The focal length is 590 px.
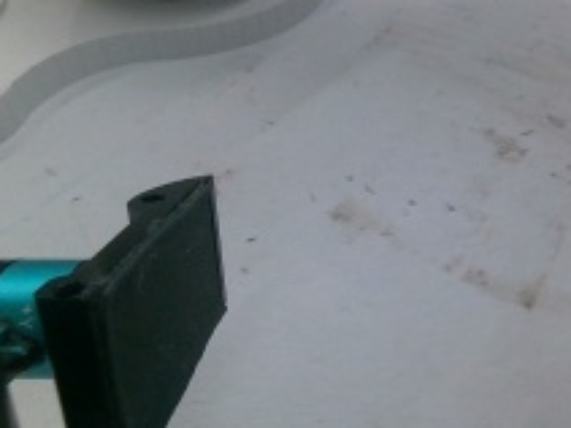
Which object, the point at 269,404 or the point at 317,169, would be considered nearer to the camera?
the point at 269,404

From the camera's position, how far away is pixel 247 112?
251 mm

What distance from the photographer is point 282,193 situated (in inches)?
8.48

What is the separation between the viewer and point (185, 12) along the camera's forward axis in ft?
0.94

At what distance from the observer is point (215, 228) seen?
4.45 inches

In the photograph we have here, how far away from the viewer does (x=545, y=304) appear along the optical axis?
173 millimetres

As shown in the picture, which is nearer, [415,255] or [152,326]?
[152,326]

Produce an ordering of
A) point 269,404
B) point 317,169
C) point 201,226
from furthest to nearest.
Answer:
point 317,169 → point 269,404 → point 201,226

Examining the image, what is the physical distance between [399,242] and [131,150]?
0.11 m

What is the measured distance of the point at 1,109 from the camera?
0.24 metres

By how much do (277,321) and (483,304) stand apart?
0.06 meters

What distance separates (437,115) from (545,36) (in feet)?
0.32

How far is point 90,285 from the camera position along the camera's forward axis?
75 mm

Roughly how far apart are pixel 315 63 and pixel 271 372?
15.8cm

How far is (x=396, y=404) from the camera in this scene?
0.512ft

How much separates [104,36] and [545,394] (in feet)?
0.76

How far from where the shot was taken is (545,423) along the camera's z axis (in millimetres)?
148

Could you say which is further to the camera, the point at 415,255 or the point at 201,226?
the point at 415,255

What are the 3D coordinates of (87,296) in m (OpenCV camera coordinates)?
(-0.022, 0.009, 0.073)

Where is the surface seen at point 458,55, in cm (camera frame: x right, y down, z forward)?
(8.4, -7.7, 27.4)

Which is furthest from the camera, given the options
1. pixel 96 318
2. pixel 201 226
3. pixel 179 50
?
pixel 179 50

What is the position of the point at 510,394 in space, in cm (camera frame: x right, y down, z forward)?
(6.2, 5.0, 15.4)
